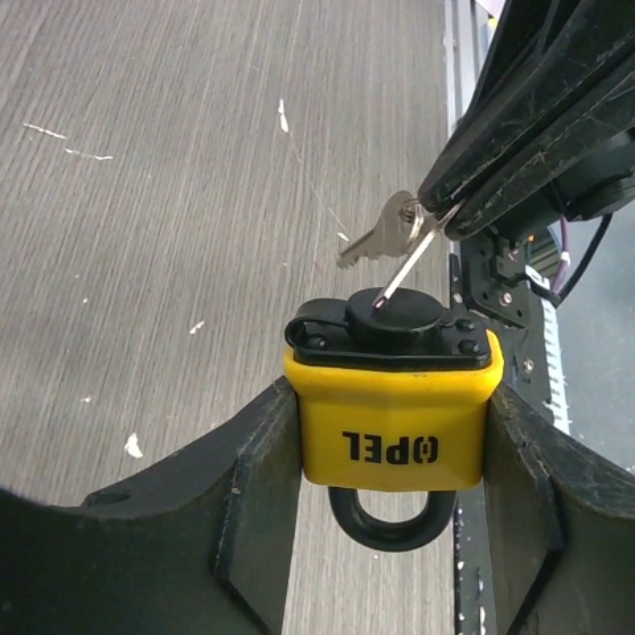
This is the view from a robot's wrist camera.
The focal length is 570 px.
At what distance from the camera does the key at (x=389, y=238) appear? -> I'd say 14.9 centimeters.
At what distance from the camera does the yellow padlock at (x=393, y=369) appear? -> I'd say 12.3 centimeters.
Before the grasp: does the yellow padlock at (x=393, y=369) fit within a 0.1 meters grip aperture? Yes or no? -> Yes.
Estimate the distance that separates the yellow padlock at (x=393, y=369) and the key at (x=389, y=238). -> Approximately 4.1 centimeters.
